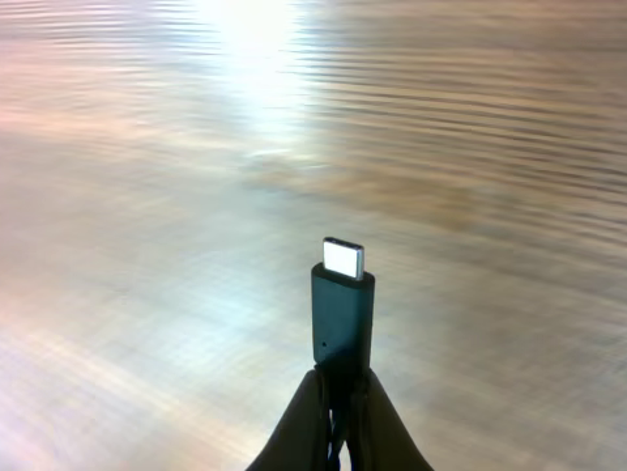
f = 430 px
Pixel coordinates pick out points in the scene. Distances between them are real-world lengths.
Q: How much is the distance from the point at (141, 309) to the point at (193, 312)? Reply in plain English.
A: The Euclidean distance from the point at (141, 309) to the point at (193, 312) measures 3.9 centimeters.
Q: I need to know which is nearer the camera, the point at (225, 233) or the point at (468, 68). Reply in plain English.
A: From the camera's viewpoint, the closer of the point at (225, 233) and the point at (468, 68) is the point at (468, 68).
Q: Depth of the point at (141, 309) minus depth of the point at (171, 149)? Reply in plain English.
A: Subtracting the depth of the point at (171, 149) from that of the point at (141, 309) gives 3.9 centimeters.
Q: Between the point at (193, 312) and the point at (536, 84), which is nearer the lens? Reply in plain English.
A: Comparing how far the point at (536, 84) and the point at (193, 312) are from the camera, the nearer is the point at (536, 84).
Q: From this vantage point, how far off is the point at (306, 258)? Reply in plain English.
A: The camera is separated from the point at (306, 258) by 17.4 centimeters.
Q: Distance between the point at (468, 68) and the point at (306, 258) please
Reply in plain English.
A: The point at (468, 68) and the point at (306, 258) are 9.2 centimeters apart.
Q: dist the point at (536, 84) to the point at (171, 149)? Reply in plain English.
A: The straight-line distance between the point at (536, 84) and the point at (171, 149) is 15.0 centimeters.
